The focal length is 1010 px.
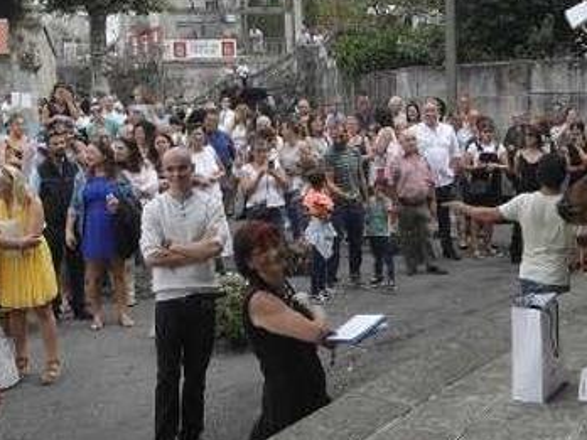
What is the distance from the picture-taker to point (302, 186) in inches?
549

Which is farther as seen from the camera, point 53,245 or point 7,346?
point 53,245

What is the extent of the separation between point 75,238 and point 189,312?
4.78 m

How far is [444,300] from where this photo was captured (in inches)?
449

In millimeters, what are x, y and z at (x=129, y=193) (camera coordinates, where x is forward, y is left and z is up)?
(11203, 1750, 282)

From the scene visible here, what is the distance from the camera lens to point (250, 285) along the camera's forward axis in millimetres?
5742

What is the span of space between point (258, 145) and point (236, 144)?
2.86 metres

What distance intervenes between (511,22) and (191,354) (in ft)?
60.7

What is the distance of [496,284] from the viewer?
1222cm

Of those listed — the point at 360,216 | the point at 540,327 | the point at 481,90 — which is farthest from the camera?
the point at 481,90

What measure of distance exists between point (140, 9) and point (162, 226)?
32.8m

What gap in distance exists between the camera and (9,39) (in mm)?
33066

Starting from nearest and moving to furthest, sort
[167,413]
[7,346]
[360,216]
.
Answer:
[167,413] < [7,346] < [360,216]

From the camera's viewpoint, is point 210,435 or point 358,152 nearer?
point 210,435

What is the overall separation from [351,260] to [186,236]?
6.54 metres

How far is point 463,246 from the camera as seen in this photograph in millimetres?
15328

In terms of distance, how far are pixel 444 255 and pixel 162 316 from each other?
8.55 metres

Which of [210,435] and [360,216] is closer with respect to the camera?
[210,435]

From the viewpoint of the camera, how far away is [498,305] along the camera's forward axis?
10.7m

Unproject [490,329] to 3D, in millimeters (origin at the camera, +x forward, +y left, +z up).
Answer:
(6838, -1354, -755)

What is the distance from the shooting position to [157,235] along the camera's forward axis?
23.5 ft

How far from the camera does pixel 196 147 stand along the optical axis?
13595 mm

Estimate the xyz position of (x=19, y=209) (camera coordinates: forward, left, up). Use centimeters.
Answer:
(955, 246, 8)
